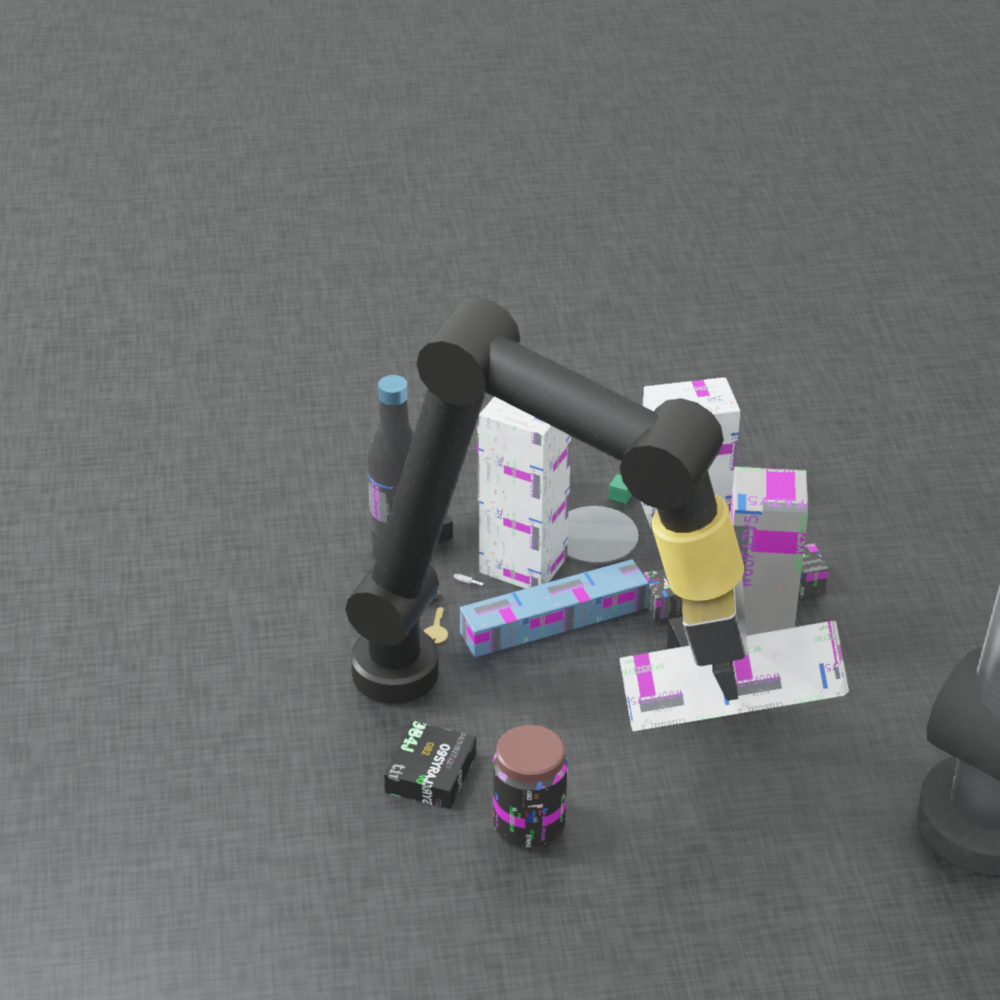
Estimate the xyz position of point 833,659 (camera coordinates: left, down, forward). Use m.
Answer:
(-0.309, 0.148, 2.126)

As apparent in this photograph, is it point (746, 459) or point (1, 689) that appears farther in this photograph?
point (746, 459)

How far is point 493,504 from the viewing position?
96.20 inches

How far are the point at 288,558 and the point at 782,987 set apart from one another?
0.765m

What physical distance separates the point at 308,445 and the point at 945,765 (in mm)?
857

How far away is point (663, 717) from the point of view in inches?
84.87

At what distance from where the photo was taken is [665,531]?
205.0 cm

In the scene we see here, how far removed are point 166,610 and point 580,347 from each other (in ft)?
2.181

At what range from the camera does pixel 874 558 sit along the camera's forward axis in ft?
8.326

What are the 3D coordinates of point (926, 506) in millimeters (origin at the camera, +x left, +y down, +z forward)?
(-485, 7, 2607)

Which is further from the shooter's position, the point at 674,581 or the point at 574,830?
the point at 574,830

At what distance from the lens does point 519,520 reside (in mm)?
2439

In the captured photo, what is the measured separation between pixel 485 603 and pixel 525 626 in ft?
0.161

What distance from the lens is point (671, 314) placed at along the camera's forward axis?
2893mm

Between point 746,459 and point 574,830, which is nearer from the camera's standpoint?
point 574,830

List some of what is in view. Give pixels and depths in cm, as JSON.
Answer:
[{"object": "coaster", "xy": [600, 535], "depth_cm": 256.0}, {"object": "cube", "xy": [619, 490], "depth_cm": 259.8}]

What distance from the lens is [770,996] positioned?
2078 millimetres

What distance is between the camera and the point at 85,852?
2.206m
